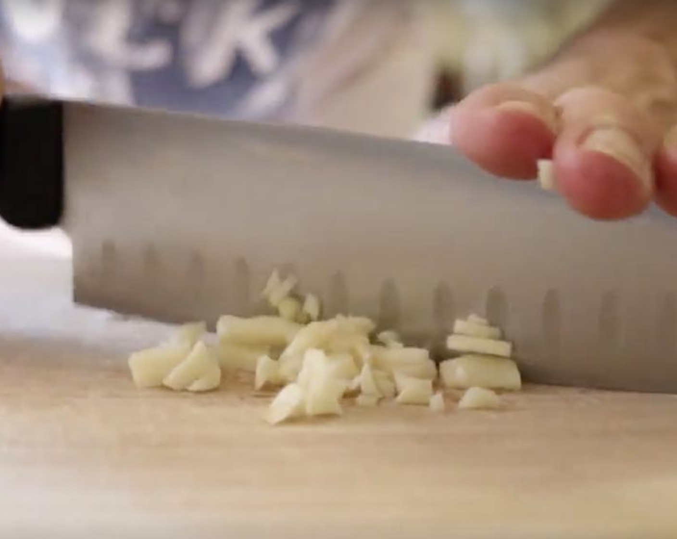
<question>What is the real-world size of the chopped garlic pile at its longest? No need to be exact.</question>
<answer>80 mm</answer>
